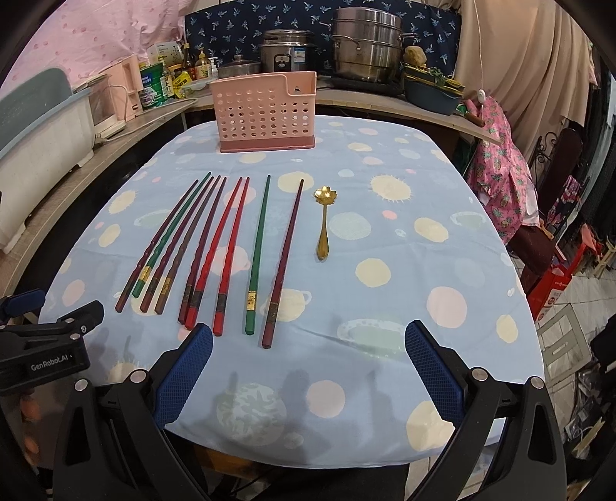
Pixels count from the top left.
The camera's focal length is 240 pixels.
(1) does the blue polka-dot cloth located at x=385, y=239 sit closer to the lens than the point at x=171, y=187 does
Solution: yep
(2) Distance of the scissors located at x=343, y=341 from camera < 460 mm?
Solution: not visible
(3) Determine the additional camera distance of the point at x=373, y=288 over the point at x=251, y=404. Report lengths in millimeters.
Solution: 67 mm
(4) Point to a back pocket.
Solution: not in the image
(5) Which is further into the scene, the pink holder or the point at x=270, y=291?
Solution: the pink holder
